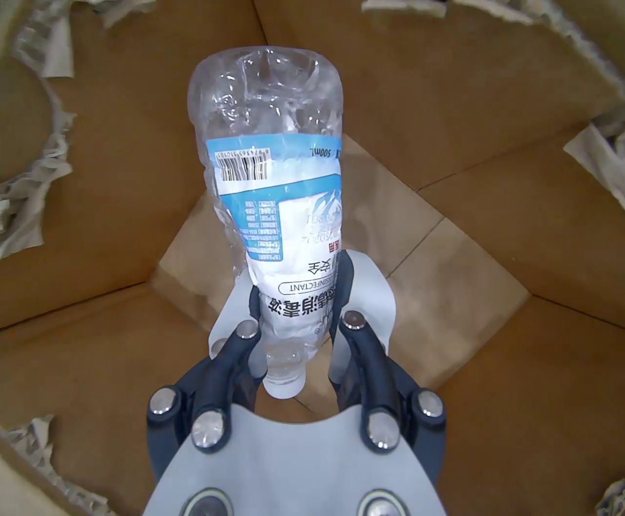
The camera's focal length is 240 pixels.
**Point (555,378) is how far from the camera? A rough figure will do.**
15 cm.

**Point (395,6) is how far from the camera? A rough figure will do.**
6 cm.

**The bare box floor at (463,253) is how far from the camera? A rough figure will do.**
20 cm.

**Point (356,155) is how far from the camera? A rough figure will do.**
20 cm.

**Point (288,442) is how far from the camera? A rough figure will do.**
6 cm.

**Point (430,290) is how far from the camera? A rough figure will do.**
21 cm.

